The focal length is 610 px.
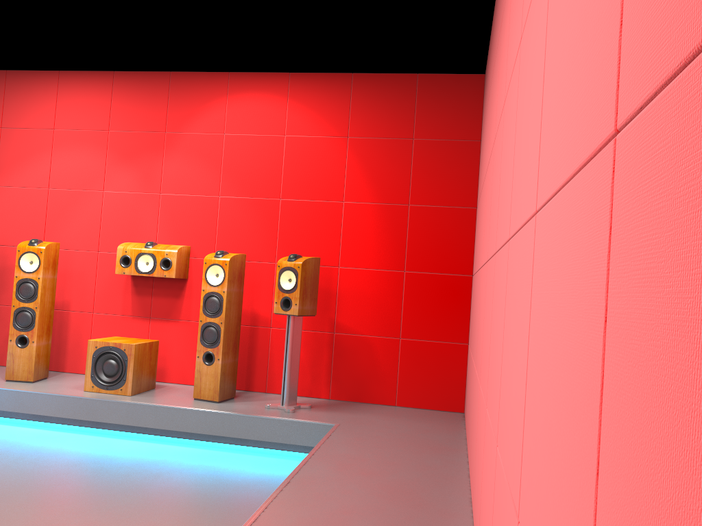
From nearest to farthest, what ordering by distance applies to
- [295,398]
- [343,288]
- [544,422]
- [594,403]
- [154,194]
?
1. [594,403]
2. [544,422]
3. [295,398]
4. [343,288]
5. [154,194]

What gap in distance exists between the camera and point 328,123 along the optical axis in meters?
4.68

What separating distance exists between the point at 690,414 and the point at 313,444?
3645 mm

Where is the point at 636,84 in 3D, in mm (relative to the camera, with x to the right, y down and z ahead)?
(212, -133, 451)

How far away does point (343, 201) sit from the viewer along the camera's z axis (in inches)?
183

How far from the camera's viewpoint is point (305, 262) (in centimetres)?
410

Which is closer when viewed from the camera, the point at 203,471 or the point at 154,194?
the point at 203,471

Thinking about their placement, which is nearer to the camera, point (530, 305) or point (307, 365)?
point (530, 305)

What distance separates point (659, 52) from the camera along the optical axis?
40 cm

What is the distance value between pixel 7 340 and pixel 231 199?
7.38ft

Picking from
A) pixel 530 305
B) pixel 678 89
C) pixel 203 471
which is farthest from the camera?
pixel 203 471

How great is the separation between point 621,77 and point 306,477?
250 cm

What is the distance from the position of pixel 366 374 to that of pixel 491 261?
2542mm

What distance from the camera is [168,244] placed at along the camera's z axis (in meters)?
4.76

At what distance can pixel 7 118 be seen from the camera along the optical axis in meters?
5.16

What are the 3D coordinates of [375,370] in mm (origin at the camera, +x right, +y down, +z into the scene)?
(181, 799, 4528)

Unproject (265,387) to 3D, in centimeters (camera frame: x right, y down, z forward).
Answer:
(-65, 95, 466)

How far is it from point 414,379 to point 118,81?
3.39m

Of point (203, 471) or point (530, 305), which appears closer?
point (530, 305)

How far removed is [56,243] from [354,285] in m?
2.29

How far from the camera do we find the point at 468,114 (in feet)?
14.8

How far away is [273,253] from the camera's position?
470 cm

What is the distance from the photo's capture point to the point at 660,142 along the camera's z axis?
0.39 metres
